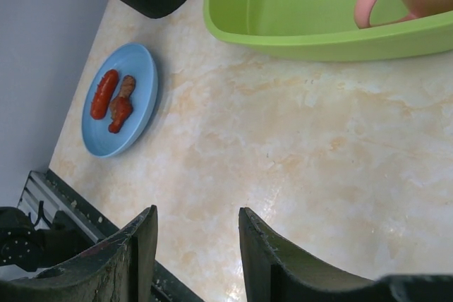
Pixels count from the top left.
<question>Is there more horizontal room between the blue plate at (130, 60) and the right edge of the photo than between it and the left edge? Return JSON.</question>
<answer>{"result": "yes"}</answer>
<question>To centre the blue plate at (130, 60), which direction would be productive to pan, left or right? Return JSON.</question>
<answer>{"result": "left"}</answer>
<question>If the image were mirrored left to right before planning, on which side, right or left, would the lime-green plastic tub at (331, 39) appear? Return JSON.</question>
<answer>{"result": "left"}</answer>
